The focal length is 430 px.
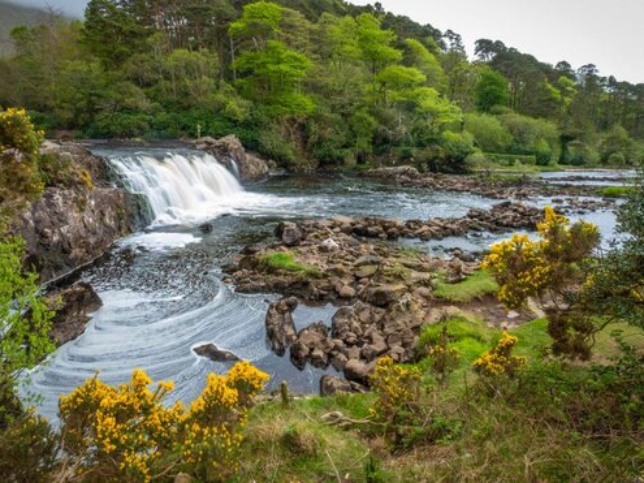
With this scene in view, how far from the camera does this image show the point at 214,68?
4437 cm

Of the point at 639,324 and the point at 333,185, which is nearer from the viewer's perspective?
the point at 639,324

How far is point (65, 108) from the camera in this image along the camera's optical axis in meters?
39.8

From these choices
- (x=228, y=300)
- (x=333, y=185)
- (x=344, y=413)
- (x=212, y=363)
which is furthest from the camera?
(x=333, y=185)

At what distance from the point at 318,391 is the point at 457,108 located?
51.0 metres

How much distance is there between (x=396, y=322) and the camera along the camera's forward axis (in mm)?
11181

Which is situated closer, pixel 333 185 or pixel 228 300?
pixel 228 300

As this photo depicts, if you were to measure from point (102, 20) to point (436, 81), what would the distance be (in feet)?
139

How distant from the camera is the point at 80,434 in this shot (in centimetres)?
442

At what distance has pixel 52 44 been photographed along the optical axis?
148 feet

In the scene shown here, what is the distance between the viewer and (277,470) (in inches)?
199

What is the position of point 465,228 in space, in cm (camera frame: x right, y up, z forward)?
(717, 66, 2226)

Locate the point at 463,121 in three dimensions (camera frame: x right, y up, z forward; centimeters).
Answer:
(1906, 1621, 5970)

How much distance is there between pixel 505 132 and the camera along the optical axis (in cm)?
6105

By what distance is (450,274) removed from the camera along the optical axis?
14.6m

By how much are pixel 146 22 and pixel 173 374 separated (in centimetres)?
5174

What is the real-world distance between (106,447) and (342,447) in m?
2.95

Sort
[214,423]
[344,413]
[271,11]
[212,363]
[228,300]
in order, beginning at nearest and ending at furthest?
[214,423] < [344,413] < [212,363] < [228,300] < [271,11]

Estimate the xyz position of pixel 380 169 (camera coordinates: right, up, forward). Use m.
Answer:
(5.59, 6.93, 42.16)

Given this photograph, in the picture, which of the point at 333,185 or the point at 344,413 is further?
the point at 333,185

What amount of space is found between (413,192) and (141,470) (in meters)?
31.4

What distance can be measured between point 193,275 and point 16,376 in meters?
9.53

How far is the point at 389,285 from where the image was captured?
524 inches
